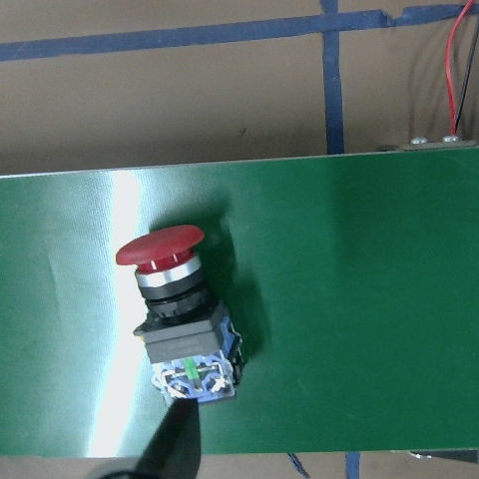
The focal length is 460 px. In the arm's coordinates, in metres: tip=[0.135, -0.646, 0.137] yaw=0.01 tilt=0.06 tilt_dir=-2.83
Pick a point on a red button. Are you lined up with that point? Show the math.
Red button: at (160, 249)
Where the gripper would land: (335, 336)
Offset right in the picture ~ -0.073 m
Offset up in the picture ~ 0.051 m
Picture right, in the arm's axes = (cos(yaw), sin(yaw)) = (cos(0.01), sin(0.01)) = (1.000, 0.010)
Picture up, in the arm's axes = (-sin(yaw), cos(yaw)) = (-0.010, 1.000)
Move = offset right * picture right + offset up * picture up = -0.073 * (1.000, 0.010) + 0.051 * (-0.010, 1.000) = (-0.074, 0.050) m
Target = tip + move = (0.135, -0.646) + (-0.074, 0.050) = (0.061, -0.596) m
Distance to move = sqrt((-0.074)**2 + 0.050**2) = 0.089 m
Lined up (within 0.02 m)? 0.089 >= 0.02, so no
